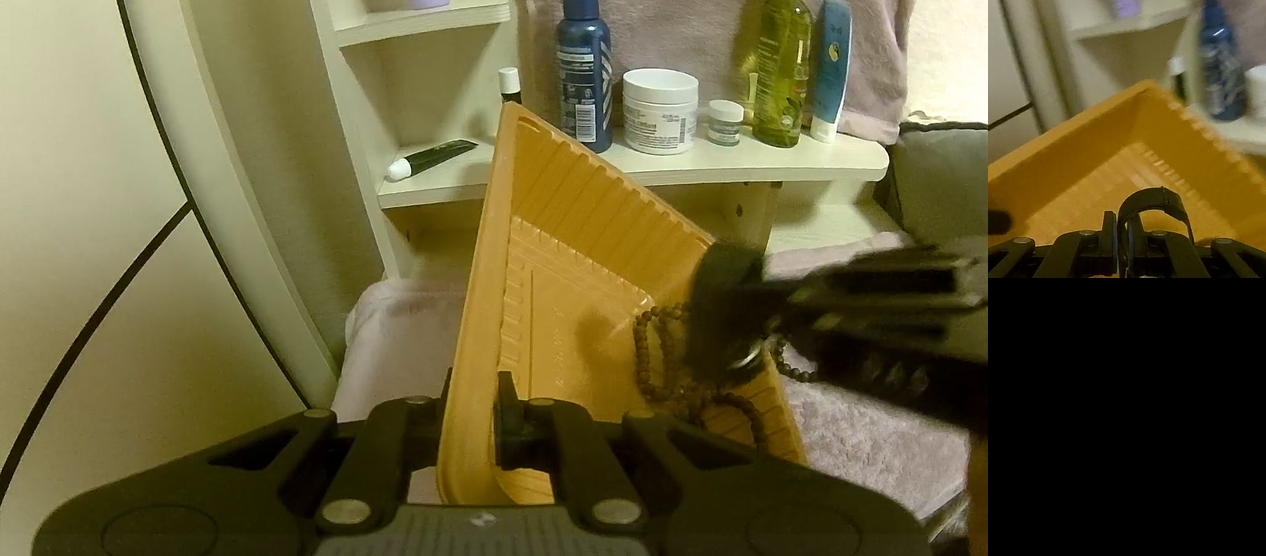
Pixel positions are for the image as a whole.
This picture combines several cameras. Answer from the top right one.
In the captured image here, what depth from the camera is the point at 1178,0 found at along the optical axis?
0.339m

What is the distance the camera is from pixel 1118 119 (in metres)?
0.278

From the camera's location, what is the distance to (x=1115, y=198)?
27.7 centimetres

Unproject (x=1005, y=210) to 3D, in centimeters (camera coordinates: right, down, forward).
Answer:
(-9.2, 5.5, 20.7)

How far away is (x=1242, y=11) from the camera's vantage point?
28.4 centimetres

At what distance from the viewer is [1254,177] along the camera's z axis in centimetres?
26.5

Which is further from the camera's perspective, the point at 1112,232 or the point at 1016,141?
the point at 1016,141

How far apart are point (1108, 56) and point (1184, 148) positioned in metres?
0.184

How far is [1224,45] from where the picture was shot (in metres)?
0.278

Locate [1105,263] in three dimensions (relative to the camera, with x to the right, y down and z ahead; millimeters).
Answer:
(-6, 38, 84)

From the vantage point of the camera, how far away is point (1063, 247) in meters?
0.081

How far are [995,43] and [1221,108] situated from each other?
402mm

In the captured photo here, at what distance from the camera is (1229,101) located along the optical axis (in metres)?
0.303

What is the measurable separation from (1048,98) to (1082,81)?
0.173m

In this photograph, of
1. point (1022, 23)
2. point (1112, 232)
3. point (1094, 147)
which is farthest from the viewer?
point (1022, 23)

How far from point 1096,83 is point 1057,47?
170 mm

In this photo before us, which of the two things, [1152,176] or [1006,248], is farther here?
[1152,176]
